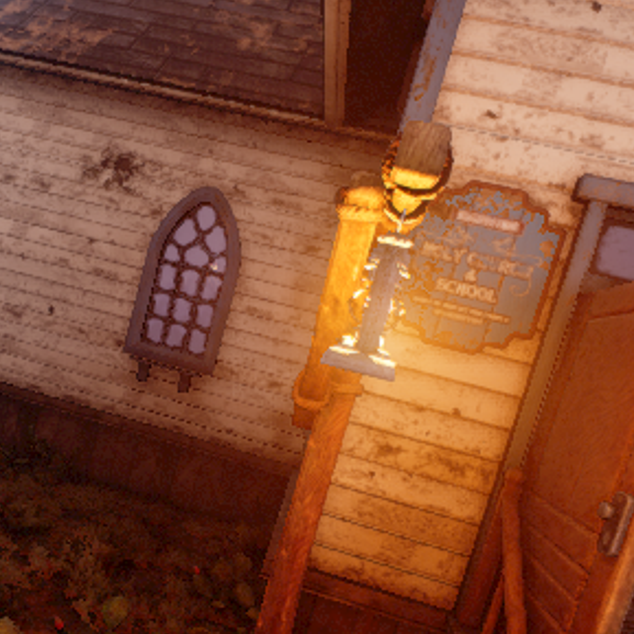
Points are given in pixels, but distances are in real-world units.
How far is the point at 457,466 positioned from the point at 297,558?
5.05 ft

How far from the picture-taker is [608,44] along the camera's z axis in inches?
190

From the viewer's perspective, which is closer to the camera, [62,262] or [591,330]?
[591,330]

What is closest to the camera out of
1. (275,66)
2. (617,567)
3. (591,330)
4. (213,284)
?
(617,567)

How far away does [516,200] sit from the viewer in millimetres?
4733

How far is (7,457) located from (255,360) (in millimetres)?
3290

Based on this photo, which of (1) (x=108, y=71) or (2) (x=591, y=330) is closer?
(2) (x=591, y=330)

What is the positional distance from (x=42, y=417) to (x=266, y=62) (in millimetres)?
5271

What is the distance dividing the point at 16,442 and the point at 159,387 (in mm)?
2159

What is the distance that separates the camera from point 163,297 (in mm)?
18761

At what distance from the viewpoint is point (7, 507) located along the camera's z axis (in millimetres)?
6407

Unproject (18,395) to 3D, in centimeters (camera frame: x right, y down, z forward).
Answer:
(-390, 102, 862)

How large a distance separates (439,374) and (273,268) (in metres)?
4.41

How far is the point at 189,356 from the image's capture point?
8.70m

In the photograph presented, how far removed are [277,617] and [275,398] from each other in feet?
17.2

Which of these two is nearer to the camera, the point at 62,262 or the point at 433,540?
the point at 433,540

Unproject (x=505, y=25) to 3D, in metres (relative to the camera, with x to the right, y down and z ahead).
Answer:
(1.08, -1.71, 4.84)

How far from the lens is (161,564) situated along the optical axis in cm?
642

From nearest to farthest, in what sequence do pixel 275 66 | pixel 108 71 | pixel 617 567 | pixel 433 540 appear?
pixel 617 567
pixel 433 540
pixel 108 71
pixel 275 66

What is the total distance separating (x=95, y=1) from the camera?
9749 millimetres

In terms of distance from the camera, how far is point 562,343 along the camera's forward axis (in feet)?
15.3

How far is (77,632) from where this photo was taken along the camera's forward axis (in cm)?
457

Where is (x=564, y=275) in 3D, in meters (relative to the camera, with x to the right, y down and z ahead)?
(1.44, -0.21, 4.65)
